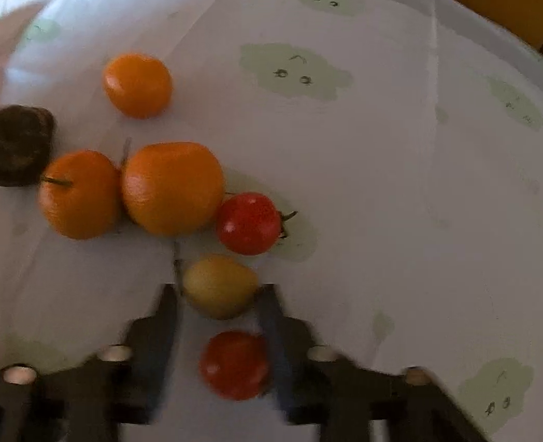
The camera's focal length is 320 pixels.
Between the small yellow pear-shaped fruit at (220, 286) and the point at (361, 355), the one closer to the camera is the small yellow pear-shaped fruit at (220, 286).
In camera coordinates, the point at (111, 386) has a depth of 6.1 cm.
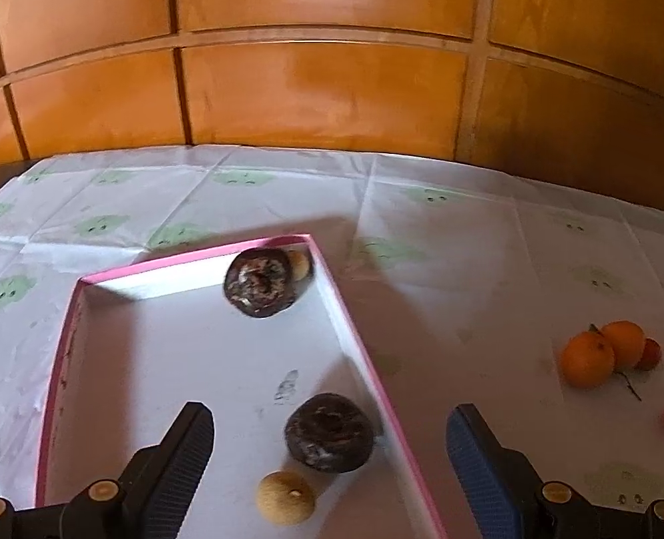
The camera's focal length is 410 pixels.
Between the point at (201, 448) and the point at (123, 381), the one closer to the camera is the point at (201, 448).
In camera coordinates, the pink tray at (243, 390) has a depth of 23.3 cm.
